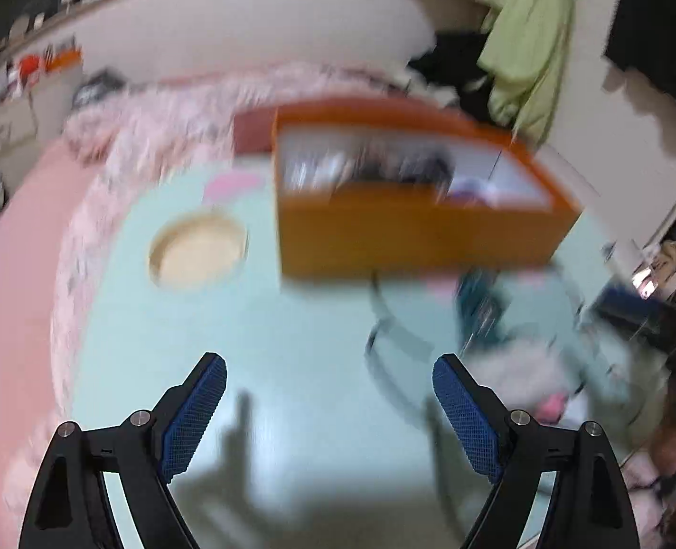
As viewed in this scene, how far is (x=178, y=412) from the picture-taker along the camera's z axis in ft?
0.227

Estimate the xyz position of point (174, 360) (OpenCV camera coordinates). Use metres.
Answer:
(-0.092, 0.049, 0.142)

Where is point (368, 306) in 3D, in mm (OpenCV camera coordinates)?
(19, 20, 181)

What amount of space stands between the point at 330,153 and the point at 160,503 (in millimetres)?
261

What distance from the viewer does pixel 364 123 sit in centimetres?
23.0

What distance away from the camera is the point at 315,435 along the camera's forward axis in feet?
0.420

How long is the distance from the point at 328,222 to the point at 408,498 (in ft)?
0.484

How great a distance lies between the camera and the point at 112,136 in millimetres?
543

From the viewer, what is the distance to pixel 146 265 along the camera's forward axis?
182 mm

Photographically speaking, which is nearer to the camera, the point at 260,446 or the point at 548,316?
the point at 260,446

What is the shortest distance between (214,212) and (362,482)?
0.219 meters

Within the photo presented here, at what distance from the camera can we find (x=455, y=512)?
0.338 feet

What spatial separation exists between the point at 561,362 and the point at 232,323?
23.4 centimetres

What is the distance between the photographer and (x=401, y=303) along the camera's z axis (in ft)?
0.608

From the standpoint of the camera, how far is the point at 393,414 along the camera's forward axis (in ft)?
0.455

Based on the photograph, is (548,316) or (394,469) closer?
(394,469)

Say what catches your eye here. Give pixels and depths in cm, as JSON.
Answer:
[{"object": "orange box", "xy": [405, 237], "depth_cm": 16.7}, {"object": "mint-green mat", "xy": [281, 322], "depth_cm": 16.7}, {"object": "teal toy car", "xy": [478, 308], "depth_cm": 16.4}, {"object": "round wooden dish", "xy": [198, 251], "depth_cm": 20.4}]

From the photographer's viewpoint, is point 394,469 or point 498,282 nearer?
point 394,469
